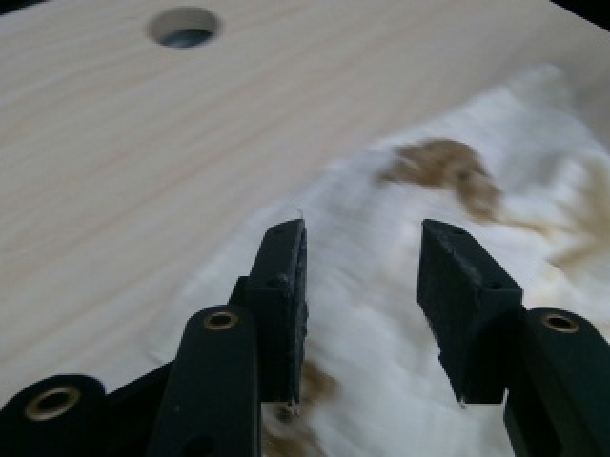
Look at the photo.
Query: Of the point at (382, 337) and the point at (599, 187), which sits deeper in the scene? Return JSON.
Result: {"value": "point at (599, 187)"}
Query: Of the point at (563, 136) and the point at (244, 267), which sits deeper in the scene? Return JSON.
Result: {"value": "point at (563, 136)"}
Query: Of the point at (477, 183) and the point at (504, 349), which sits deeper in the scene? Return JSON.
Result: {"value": "point at (477, 183)"}
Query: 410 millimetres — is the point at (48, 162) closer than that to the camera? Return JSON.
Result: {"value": true}
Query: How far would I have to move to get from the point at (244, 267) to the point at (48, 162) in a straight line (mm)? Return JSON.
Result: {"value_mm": 124}
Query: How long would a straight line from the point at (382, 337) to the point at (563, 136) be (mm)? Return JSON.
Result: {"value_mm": 181}
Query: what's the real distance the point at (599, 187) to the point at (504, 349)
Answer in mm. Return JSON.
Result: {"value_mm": 210}
